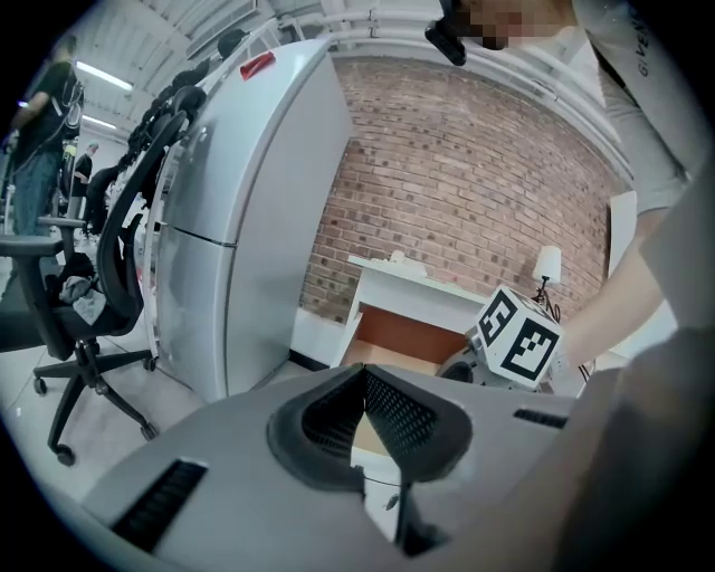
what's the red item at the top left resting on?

It's on top of the grey fridge.

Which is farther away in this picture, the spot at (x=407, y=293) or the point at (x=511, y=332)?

The spot at (x=407, y=293), it's more distant.

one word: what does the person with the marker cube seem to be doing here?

Demonstrating

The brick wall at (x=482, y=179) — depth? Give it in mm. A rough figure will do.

It's roughly 743 mm from the lens.

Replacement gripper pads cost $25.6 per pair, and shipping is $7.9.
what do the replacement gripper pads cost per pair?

The replacement gripper pads cost $25.6 per pair.

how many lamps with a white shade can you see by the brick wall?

just one

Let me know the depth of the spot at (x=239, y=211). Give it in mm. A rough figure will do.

I'd estimate 370 mm.

